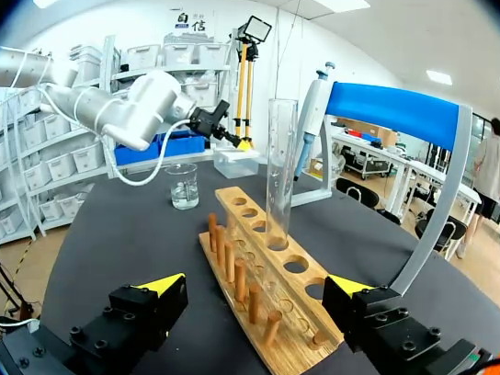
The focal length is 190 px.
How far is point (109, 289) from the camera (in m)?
0.194
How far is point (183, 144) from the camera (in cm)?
155.1
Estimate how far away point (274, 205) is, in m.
0.161
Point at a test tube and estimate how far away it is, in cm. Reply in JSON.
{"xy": [282, 109], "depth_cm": 11.9}
